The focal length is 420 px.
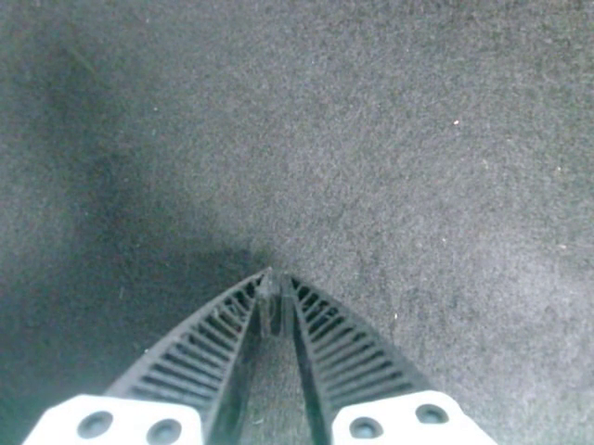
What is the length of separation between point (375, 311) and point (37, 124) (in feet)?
0.44

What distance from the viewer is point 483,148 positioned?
0.14m

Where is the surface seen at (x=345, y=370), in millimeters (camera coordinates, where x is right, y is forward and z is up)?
(11, 87, -32)

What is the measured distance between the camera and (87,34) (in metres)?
0.15

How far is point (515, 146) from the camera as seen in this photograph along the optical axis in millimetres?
139

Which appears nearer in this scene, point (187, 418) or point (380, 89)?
point (187, 418)

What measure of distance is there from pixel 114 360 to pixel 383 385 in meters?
0.09

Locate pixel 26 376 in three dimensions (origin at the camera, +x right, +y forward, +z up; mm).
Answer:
(-87, 139, -53)

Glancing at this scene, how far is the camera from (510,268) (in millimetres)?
134

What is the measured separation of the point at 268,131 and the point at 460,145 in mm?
64

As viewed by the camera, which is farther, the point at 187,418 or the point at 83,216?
the point at 83,216

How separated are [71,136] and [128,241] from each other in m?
0.04

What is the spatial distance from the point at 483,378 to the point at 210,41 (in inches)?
5.66

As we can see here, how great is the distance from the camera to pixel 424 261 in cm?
13.6

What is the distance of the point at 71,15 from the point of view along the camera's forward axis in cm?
15.5

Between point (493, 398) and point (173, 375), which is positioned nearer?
point (173, 375)

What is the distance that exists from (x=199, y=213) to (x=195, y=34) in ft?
0.21

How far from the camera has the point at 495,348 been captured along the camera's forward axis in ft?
0.43

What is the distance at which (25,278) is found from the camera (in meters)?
0.14

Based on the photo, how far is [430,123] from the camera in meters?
0.14

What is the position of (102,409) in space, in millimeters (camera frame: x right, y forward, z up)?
(-33, 75, -34)
